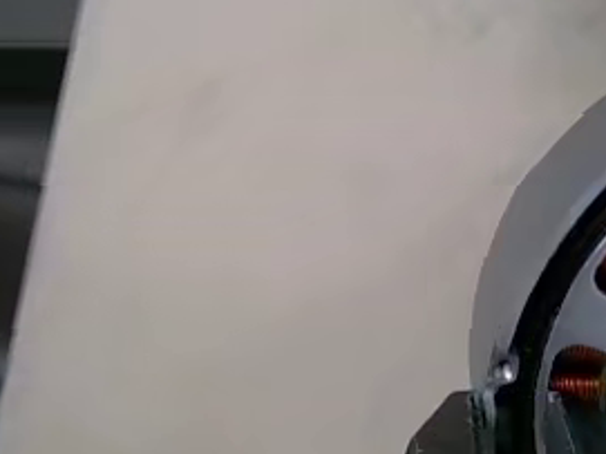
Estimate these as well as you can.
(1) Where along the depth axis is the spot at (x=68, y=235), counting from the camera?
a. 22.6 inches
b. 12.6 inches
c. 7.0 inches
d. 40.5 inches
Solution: c. 7.0 inches
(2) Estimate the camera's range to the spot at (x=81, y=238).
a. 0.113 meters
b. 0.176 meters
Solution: b. 0.176 meters
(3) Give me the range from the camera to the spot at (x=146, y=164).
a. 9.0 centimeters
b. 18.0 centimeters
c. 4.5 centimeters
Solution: b. 18.0 centimeters
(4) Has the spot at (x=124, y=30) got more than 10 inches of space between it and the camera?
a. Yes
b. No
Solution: b. No
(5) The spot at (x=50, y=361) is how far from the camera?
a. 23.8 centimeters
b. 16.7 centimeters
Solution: b. 16.7 centimeters
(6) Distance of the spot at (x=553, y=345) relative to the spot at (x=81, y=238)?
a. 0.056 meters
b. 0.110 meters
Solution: b. 0.110 meters
